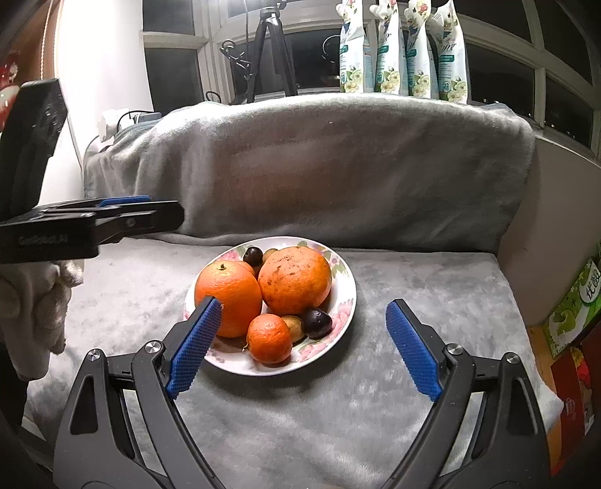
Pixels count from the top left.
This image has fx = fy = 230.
Where along the depth axis is the spot at pixel (x=315, y=420), counting from the camera?
a. 5 inches
b. 9 inches
a
For this image, determine the depth of the spot at pixel (x=187, y=56).
a. 27 inches
b. 54 inches
c. 14 inches
d. 108 inches
a
Would you say the spot at pixel (x=364, y=169) sits under 19 inches away from the camera?
a. No
b. Yes
b
Compute the depth of the spot at pixel (x=461, y=216) in camera coordinates.
a. 6 inches
b. 9 inches
b
